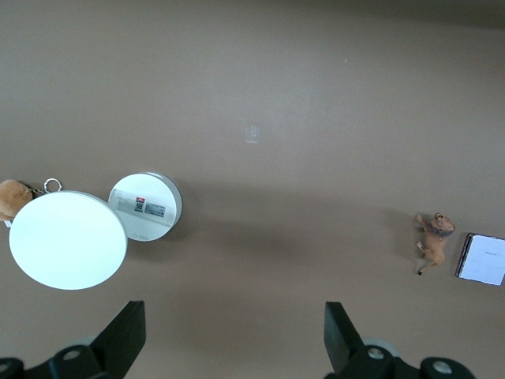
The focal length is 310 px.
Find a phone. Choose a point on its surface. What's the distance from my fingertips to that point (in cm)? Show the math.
Where the fingertips would meet: pixel (235, 308), depth ≈ 16.4 cm
Phone: pixel (484, 259), depth ≈ 55.3 cm
Ahead = object depth - fingertip depth = 55.3 - 16.4 = 38.9 cm
Right of the fingertips ≈ 42.9 cm
Down from the fingertips ≈ 5.9 cm
Distance = sqrt(ahead^2 + right^2 + down^2) = sqrt(38.9^2 + 42.9^2 + 5.9^2) = 58.2 cm
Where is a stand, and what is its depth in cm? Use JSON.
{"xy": [146, 207], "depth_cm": 52.0}
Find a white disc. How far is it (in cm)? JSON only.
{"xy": [66, 239], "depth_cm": 33.4}
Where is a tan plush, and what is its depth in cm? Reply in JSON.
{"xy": [13, 197], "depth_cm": 50.9}
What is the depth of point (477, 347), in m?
0.59
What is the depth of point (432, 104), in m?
0.51
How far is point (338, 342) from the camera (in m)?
0.12
